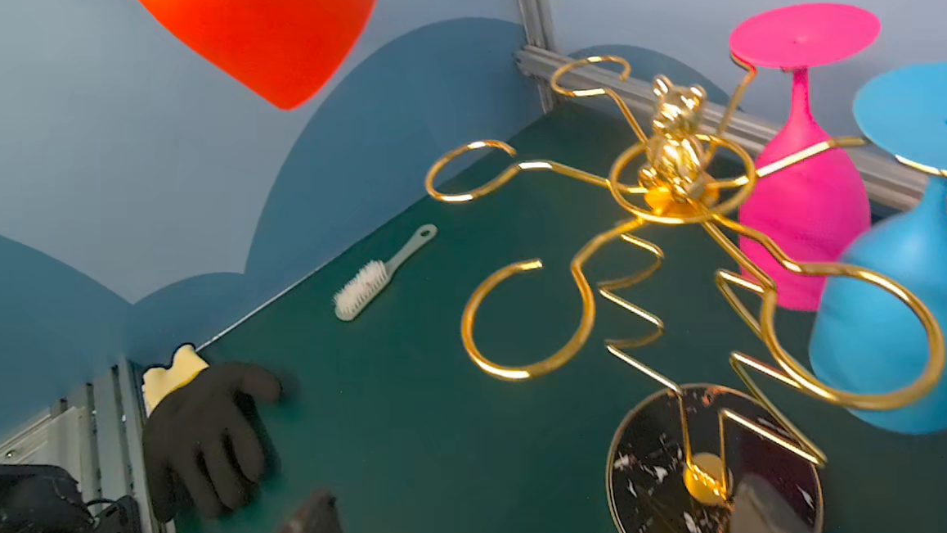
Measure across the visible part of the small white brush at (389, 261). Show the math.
Actual span ≈ 16.8 cm
Edges: (336, 315), (425, 225)
Span in the image = √((425 − 336)² + (315 − 225)²) = 127 px
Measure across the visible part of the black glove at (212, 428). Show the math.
Actual span ≈ 15.8 cm
Edges: (208, 367), (218, 515)
Span in the image = √((218 − 208)² + (515 − 367)²) = 148 px
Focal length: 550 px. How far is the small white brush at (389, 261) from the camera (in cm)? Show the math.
Distance = focal length × actual span / span in the image = 550 × 16.8 / 127 = 72.8 cm
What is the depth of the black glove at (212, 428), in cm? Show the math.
Distance = focal length × actual span / span in the image = 550 × 15.8 / 148 = 58.7 cm
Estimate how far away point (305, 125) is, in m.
0.76
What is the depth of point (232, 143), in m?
0.71
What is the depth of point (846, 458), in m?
0.43
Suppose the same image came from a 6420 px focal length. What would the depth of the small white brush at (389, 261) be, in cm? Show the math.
Distance = focal length × actual span / span in the image = 6420 × 16.8 / 127 = 849.3 cm
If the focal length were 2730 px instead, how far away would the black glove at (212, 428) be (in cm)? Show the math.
Distance = focal length × actual span / span in the image = 2730 × 15.8 / 148 = 291.4 cm
